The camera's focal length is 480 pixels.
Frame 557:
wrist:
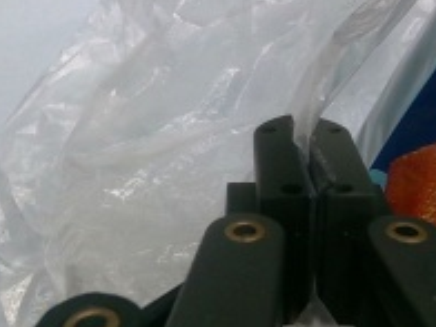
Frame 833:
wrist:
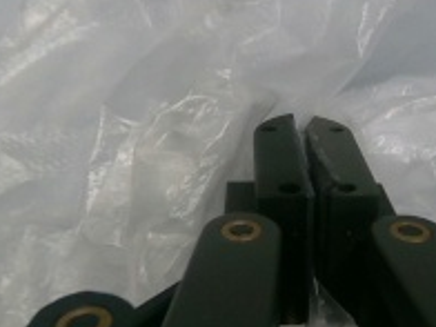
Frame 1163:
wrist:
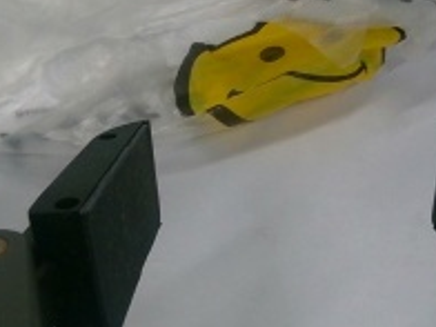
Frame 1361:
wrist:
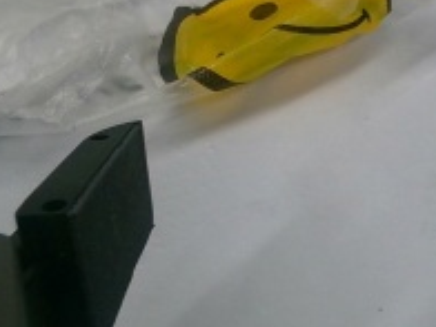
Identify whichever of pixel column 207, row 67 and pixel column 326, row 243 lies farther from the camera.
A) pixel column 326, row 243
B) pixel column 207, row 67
B)
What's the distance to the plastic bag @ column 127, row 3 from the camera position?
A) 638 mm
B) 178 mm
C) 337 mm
B)
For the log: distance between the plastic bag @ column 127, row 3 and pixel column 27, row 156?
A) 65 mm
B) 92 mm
A)
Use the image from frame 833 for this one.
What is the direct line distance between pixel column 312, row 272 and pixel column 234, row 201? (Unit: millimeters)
20 mm.
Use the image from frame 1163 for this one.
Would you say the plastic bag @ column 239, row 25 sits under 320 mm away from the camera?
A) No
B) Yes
B)
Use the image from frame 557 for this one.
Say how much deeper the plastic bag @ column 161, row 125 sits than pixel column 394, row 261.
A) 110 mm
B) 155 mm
B)
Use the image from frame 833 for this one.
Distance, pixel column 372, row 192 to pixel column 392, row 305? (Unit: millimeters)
21 mm.
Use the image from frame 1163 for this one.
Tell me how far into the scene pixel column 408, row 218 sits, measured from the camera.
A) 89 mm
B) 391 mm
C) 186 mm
C)
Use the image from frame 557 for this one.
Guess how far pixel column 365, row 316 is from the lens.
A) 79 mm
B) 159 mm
A)
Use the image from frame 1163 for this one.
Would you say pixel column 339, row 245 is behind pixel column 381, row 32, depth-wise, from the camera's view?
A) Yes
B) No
B)
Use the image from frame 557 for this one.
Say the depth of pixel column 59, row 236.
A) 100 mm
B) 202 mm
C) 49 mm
B)
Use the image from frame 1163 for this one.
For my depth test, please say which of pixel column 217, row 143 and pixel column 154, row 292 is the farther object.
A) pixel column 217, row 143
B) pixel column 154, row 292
A)
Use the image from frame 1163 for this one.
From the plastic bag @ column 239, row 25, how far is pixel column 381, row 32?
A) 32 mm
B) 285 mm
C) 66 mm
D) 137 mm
C)
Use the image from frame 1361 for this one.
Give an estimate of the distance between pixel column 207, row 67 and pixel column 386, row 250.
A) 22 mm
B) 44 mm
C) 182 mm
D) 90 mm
D)
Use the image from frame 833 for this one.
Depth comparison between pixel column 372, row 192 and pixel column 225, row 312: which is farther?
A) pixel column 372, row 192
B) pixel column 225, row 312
A)
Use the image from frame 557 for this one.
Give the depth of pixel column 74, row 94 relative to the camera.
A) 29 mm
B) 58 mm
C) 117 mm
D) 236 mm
D)
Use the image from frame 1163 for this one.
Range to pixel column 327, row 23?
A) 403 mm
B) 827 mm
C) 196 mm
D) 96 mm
C)
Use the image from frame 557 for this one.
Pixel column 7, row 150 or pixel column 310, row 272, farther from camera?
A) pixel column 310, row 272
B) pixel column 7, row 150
B)
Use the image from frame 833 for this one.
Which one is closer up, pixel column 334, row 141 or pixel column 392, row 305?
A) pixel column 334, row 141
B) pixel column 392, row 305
B)
